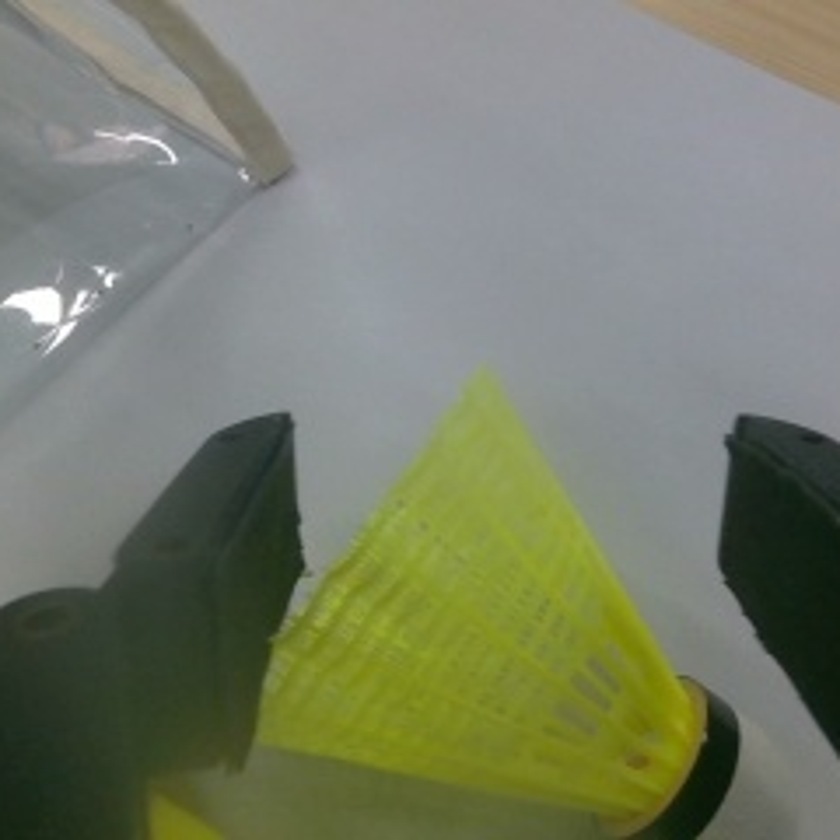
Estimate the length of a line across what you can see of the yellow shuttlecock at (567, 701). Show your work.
True size ≈ 6.4 cm
Edges: (358, 543), (685, 790)
Size in the image = √((685 − 358)² + (790 − 543)²) = 410 px
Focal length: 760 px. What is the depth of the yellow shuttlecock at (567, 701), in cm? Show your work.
Depth = focal length × true size / size in the image = 760 × 6.4 / 410 = 11.9 cm
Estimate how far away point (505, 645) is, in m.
0.12
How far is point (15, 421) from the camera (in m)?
0.16
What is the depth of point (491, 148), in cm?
19.4
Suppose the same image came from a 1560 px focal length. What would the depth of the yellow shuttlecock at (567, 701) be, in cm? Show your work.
Depth = focal length × true size / size in the image = 1560 × 6.4 / 410 = 24.4 cm
